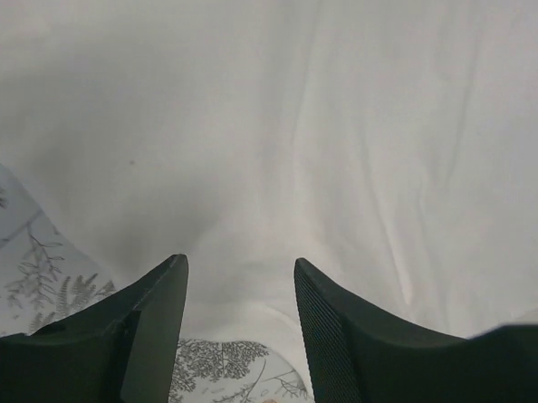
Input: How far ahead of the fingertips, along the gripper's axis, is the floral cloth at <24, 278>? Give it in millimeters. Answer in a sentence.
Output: It's 13 mm.
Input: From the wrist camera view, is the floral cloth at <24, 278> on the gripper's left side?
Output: yep
